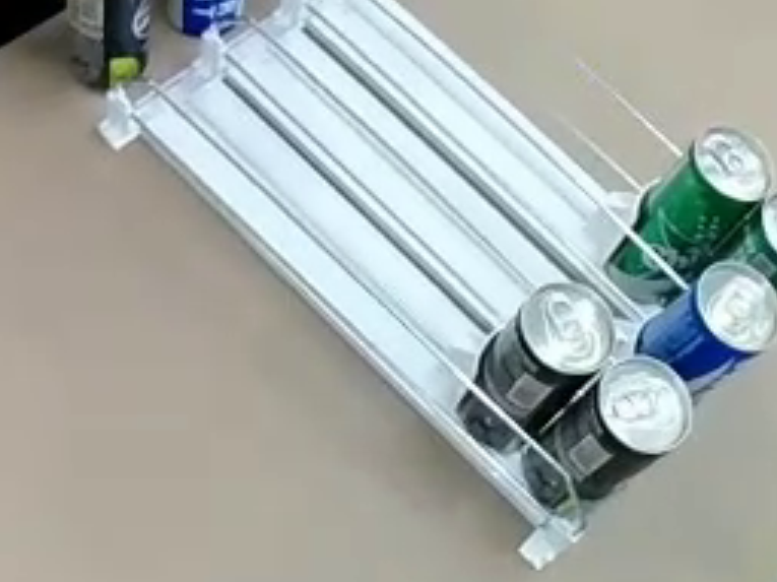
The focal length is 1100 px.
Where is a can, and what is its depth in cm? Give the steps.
Position in the image: (559, 339)
Opposite edges: (498, 332), (569, 399)
Size in pixels = √((569 − 498)² + (399 − 332)²) = 98 px
Physical size ≈ 4.9 cm
Distance = focal length × physical size ÷ size in pixels = 1100 × 4.9 ÷ 98 = 55.0 cm
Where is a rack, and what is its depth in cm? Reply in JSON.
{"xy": [339, 135], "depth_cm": 70.4}
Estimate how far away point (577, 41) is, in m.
0.800
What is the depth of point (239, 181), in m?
0.671
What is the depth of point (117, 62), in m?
0.658
